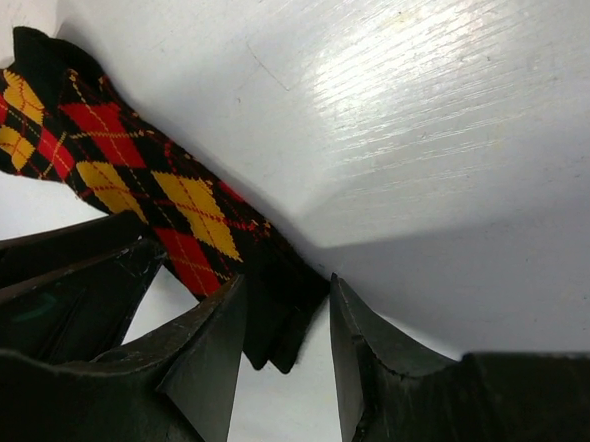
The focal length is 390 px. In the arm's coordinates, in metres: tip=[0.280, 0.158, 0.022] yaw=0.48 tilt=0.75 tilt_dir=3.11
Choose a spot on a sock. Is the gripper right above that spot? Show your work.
Sock: pixel (51, 120)
Spot straight below the gripper: (298, 278)
Gap right in the picture: about -0.167 m
Gap up in the picture: about 0.039 m
Picture right, in the arm's axes = (cos(yaw), sin(yaw)) = (cos(0.48), sin(0.48)) = (0.887, 0.462)
Picture up, in the arm's axes = (-sin(yaw), cos(yaw)) = (-0.462, 0.887)
Move = gap right * picture right + gap up * picture up = -0.167 * (0.887, 0.462) + 0.039 * (-0.462, 0.887) = (-0.166, -0.043) m
Goal = tip + move = (0.280, 0.158) + (-0.166, -0.043) = (0.114, 0.115) m
Length of the move = sqrt((-0.166)^2 + (-0.043)^2) = 0.171 m
Lined up (within 0.02 m)? 0.171 >= 0.02, so no
